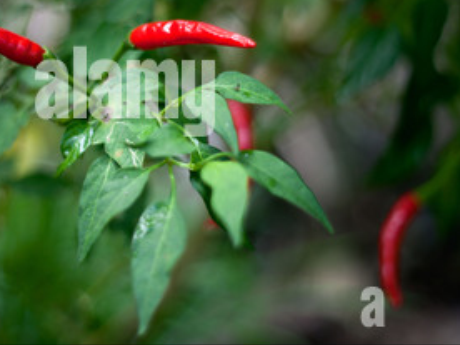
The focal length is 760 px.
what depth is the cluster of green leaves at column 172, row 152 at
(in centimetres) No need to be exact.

Approximately 19 cm

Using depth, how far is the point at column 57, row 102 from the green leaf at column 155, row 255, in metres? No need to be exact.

Approximately 0.07 m

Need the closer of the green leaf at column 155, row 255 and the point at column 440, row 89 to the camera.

The green leaf at column 155, row 255

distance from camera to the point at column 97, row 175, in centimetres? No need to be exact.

Approximately 20 cm

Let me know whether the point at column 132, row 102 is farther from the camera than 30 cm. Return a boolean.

False

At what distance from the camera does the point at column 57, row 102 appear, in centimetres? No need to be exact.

Approximately 23 cm

